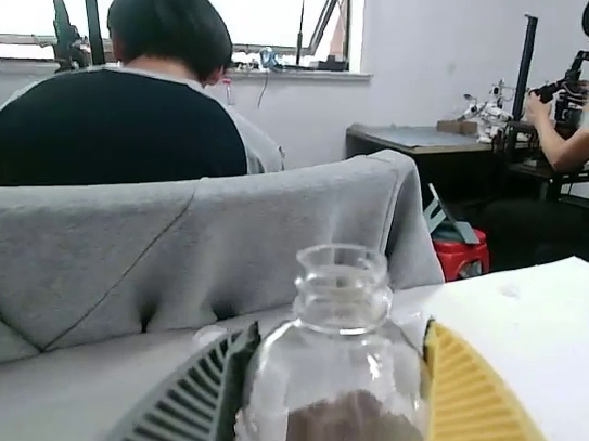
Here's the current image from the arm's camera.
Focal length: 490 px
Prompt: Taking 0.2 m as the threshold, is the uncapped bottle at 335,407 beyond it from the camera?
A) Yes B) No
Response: B) No

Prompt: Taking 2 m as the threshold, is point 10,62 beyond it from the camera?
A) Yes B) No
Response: B) No

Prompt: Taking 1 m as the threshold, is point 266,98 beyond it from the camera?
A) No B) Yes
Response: B) Yes

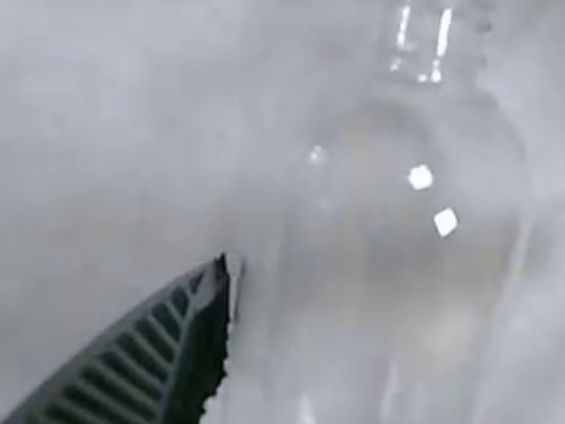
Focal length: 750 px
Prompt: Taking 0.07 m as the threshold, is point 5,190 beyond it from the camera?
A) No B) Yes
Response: B) Yes

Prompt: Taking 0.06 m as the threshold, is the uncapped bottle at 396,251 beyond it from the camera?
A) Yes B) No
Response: A) Yes

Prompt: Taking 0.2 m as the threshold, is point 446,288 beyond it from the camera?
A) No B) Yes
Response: A) No

